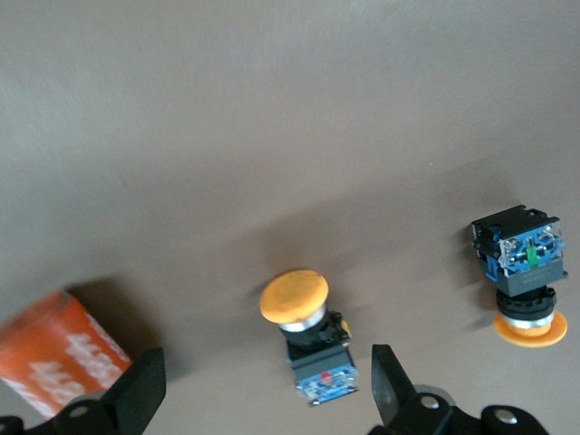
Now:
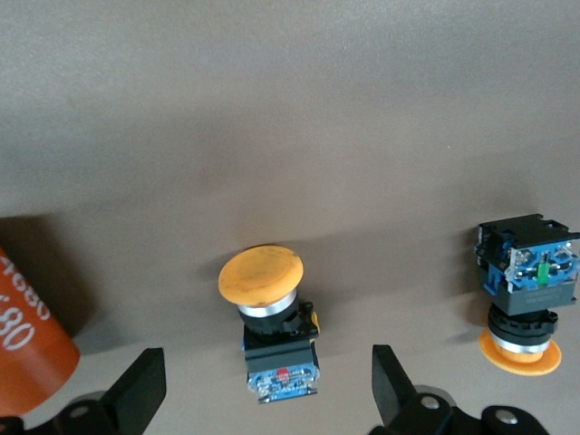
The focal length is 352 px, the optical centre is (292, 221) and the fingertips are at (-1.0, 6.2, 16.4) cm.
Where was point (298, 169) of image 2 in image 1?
[309, 204]
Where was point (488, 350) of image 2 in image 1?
[503, 330]
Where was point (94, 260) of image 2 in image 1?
[156, 305]
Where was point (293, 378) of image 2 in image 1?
[335, 380]
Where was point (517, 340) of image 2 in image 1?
[524, 317]
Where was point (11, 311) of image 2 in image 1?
[101, 356]
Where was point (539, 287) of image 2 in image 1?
[531, 268]
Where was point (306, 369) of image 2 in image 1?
[345, 370]
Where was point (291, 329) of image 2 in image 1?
[326, 337]
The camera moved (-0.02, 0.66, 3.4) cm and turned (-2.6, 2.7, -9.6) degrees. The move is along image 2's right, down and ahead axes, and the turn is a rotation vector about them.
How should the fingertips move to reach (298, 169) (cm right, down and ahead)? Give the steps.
Match in image 1: (309, 204)
Lens distortion: small
Corrected for the turn = (309, 204) rotated by (2.6, -2.7, 9.6) degrees = (296, 190)
Shift in y = 190 - 169 = 21 px
Pixels from centre = 190 - 221 = -31 px
Depth = (focal length · move down - pixels from centre · move ahead) / shift = (352 · 0.66 - (-31) · 3.4) / 21 = (232.32 - (-105.4)) / 21 = 337.72 / 21 = 16.1 cm
Right of the camera = (x - centre x) · depth / focal length = (298 - 292) · 16.1 / 352 = 0.3 cm
Down from the camera = (y - centre y) · depth / focal length = (169 - 221) · 16.1 / 352 = -2.4 cm
From the fingertips = (right, down, depth) - fingertips = (0.3, -2.4, 16.1) - (-1.0, 6.2, 16.4) = (1.3, -8.6, -0.3) cm
Would the fingertips close on that exact spot? no
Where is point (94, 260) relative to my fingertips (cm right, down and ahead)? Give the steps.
Match in image 1: (156, 305)
Lens distortion: small
Corrected for the turn = (156, 305) rotated by (2.6, -2.7, 9.6) degrees = (127, 264)
Shift in x = 127 - 94 = 33 px
Pixels from centre = 127 - 292 = -165 px
Depth = (focal length · move right - pixels from centre · move ahead) / shift = (352 · (-0.02) - (-165) · 3.4) / 33 = (-7.04 - (-561)) / 33 = 553.96 / 33 = 16.8 cm
Right of the camera = (x - centre x) · depth / focal length = (94 - 292) · 16.8 / 352 = -9.5 cm
Down from the camera = (y - centre y) · depth / focal length = (260 - 221) · 16.8 / 352 = 1.9 cm
From the fingertips = (right, down, depth) - fingertips = (-9.5, 1.9, 16.8) - (-1.0, 6.2, 16.4) = (-8.5, -4.3, 0.4) cm
Would the fingertips close on that exact spot? no
